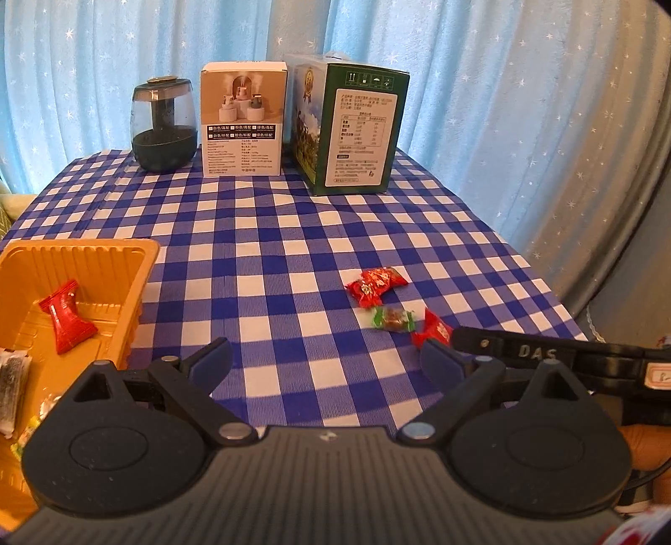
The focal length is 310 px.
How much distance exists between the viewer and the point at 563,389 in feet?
0.216

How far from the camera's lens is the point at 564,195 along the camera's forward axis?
0.851 metres

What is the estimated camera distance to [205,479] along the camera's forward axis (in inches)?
1.72

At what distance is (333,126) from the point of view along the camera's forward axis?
0.399 metres

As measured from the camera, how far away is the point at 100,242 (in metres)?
0.240

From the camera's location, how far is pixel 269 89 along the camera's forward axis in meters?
0.412

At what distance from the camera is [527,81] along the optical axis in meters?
0.583

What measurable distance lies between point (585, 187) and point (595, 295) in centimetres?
45.6

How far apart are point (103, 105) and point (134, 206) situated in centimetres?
57.4

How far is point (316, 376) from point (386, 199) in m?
0.321

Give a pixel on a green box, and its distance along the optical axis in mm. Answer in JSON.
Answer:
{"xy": [357, 126], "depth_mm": 407}

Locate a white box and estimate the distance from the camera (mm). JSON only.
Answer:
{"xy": [243, 120], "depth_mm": 435}

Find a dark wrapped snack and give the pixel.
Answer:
(11, 386)

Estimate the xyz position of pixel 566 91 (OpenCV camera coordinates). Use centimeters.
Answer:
(68.4, -49.8, 58.9)

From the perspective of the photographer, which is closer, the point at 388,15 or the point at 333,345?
the point at 333,345

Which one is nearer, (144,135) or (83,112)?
(144,135)

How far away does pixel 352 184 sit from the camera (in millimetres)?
470

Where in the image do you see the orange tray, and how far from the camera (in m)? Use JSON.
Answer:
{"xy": [105, 268], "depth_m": 0.246}

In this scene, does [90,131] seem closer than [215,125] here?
No

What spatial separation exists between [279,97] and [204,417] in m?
0.464

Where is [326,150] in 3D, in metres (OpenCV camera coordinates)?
(0.000, -0.162, 0.421)
